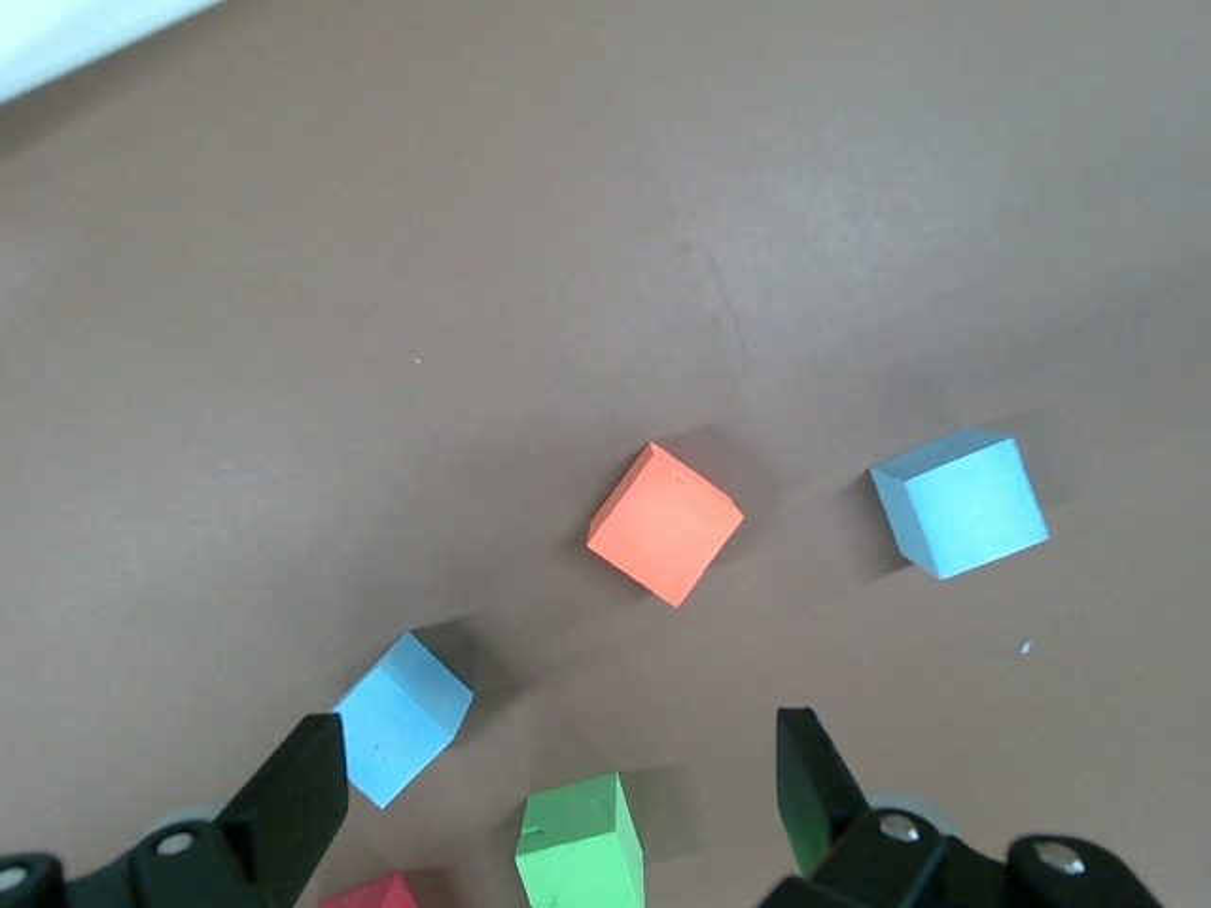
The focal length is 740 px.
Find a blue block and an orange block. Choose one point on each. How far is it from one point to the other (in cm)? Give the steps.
Blue block: pixel (956, 496), depth ~ 38.2 cm
Orange block: pixel (666, 521), depth ~ 38.6 cm
Difference in the image plane ~ 15.2 cm
Depth difference = 38.6 - 38.2 = 0.4 cm
Distance = sqrt(difference in the image plane**2 + depth difference**2) = sqrt(15.2**2 + 0.4**2) = 15.2 cm
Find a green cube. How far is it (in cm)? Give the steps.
Pixel: (578, 850)
Edge pixels: (519, 867), (637, 838)
Size in pixels = sqrt((637 - 519)**2 + (867 - 838)**2) = 122 px
True size ~ 7.2 cm
Distance from the camera = focal length * true size / size in pixels = 740 * 7.2 / 122 = 43.7 cm
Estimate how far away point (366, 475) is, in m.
0.447
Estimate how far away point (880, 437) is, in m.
0.437
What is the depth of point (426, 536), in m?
0.451
